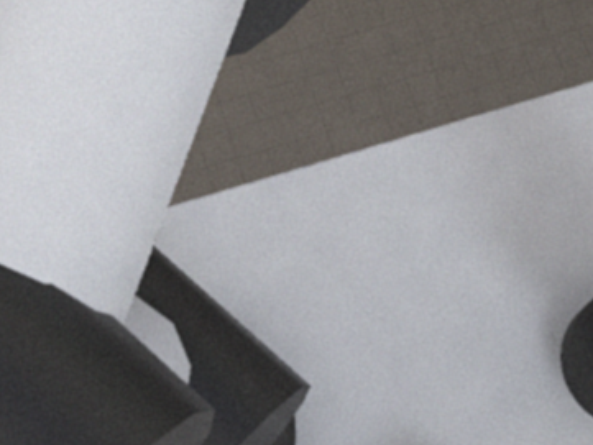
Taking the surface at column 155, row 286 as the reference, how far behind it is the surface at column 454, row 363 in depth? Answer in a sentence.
My estimate is 0.221 meters.
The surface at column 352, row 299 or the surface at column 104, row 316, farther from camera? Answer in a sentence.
My answer is the surface at column 352, row 299.
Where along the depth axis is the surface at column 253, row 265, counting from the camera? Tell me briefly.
Roughly 0.710 meters.
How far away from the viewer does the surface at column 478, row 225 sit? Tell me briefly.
Depth: 0.715 meters.
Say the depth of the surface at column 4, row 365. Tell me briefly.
Roughly 0.288 meters from the viewpoint.
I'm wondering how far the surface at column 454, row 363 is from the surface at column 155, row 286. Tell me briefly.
Roughly 0.275 meters in a straight line.
